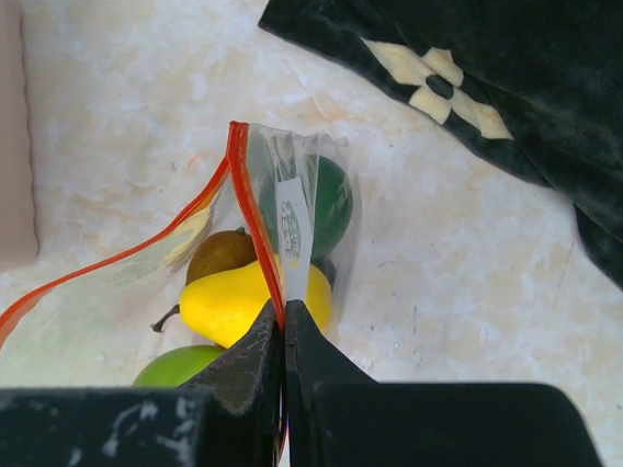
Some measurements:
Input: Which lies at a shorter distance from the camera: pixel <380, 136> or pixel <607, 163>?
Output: pixel <607, 163>
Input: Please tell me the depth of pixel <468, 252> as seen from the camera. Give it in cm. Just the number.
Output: 39.4
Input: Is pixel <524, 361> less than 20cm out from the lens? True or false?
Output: false
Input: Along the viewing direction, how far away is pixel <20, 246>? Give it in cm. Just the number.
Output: 31.7
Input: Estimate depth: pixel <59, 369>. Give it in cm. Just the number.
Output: 35.0
